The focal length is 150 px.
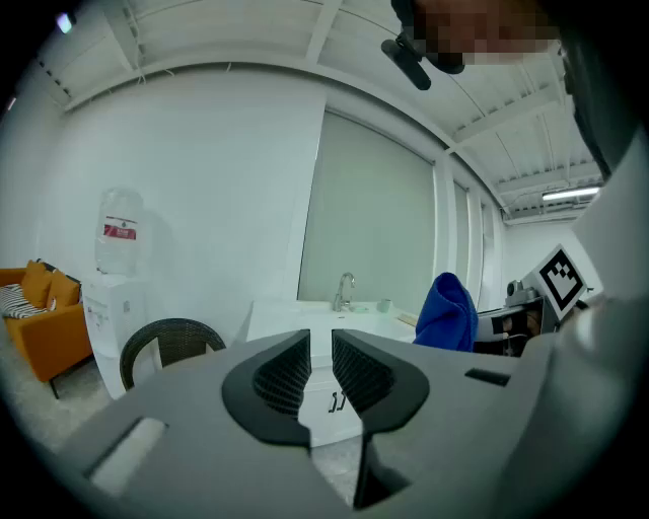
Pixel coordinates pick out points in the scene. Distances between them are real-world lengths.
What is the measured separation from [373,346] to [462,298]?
5.64 inches

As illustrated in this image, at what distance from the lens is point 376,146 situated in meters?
1.401

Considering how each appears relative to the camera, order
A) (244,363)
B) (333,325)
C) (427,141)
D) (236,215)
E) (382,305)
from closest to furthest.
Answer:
1. (244,363)
2. (333,325)
3. (236,215)
4. (382,305)
5. (427,141)

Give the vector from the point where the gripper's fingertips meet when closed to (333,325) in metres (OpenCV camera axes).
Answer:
(0.043, 0.302, 0.636)

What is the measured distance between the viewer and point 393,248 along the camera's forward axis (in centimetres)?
141.1

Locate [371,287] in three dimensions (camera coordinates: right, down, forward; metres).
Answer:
(0.432, 0.271, 1.316)

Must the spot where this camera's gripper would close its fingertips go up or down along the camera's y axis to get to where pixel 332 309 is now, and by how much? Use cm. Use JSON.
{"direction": "down", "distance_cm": 29.5}

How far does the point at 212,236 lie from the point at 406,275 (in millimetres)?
1683

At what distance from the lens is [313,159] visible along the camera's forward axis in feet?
3.362

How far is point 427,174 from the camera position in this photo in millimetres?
1662

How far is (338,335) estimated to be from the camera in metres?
0.099

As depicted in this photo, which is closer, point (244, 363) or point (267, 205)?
point (244, 363)

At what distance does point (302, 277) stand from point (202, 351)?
803 mm

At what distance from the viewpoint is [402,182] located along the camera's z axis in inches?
58.74

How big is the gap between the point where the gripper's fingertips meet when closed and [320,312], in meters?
0.840

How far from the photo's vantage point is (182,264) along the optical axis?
72.0cm

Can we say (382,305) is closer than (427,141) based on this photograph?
Yes

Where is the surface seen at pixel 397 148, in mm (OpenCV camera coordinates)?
(883, -1305, 1501)

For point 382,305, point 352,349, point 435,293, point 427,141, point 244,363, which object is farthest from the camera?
point 427,141

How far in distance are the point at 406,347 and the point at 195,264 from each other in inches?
41.28

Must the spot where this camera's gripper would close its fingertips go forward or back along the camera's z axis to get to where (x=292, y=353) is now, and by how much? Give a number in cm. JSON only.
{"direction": "back", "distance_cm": 2.7}

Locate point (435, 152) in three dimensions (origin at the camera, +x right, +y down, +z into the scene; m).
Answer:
(1.520, -1.420, 1.552)

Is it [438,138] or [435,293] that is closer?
[435,293]

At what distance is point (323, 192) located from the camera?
120.4cm

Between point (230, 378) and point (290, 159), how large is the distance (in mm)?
1203

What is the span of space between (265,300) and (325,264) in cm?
52.5

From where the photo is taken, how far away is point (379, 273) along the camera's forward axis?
1.348 m
